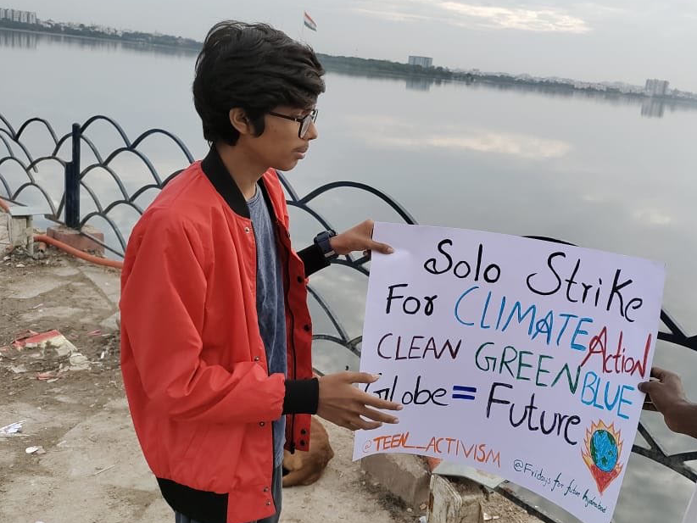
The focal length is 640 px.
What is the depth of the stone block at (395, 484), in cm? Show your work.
Edge pixels: (359, 461), (428, 502)
Real span ≈ 36.3 cm
Span in the image = √((428 - 359)² + (502 - 461)²) = 80 px
Depth = focal length · real span / span in the image = 640 · 36.3 / 80 = 290.4 cm
